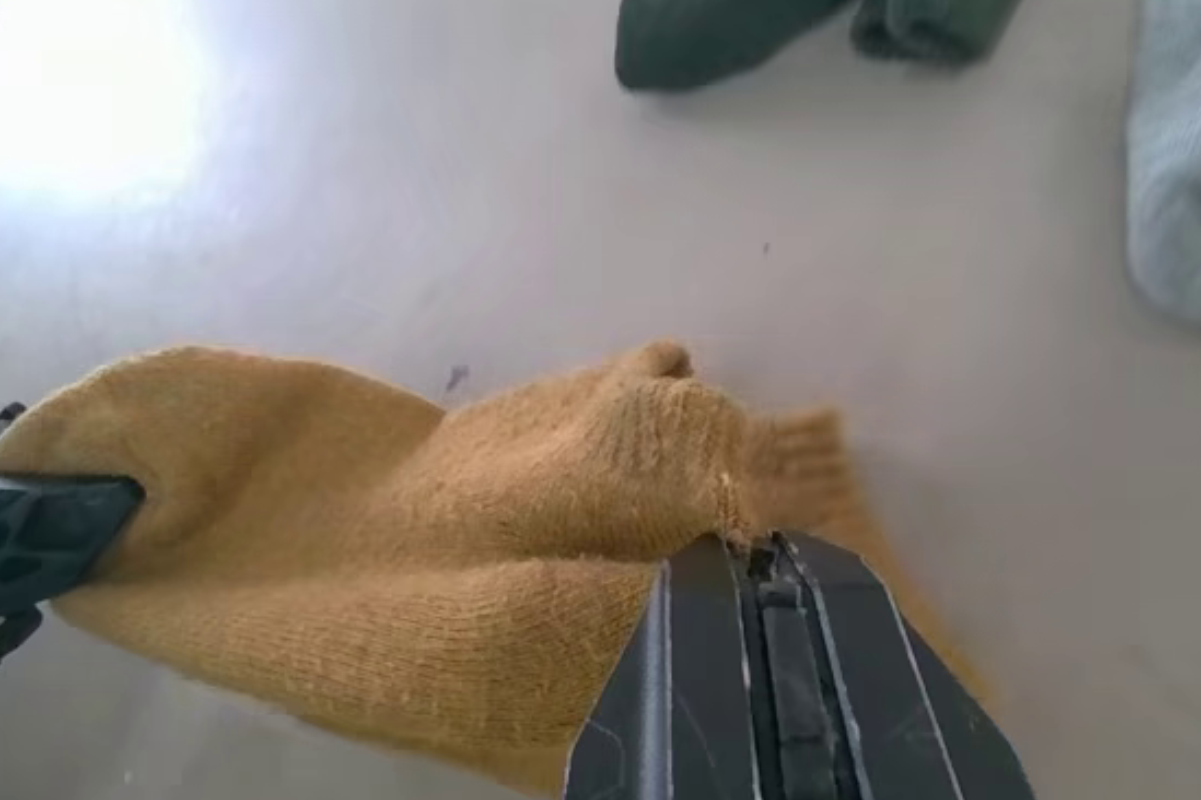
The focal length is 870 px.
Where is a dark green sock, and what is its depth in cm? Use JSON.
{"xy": [941, 1], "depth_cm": 19.6}
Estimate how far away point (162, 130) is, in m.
0.408
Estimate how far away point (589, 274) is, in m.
0.246
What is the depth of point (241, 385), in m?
0.185
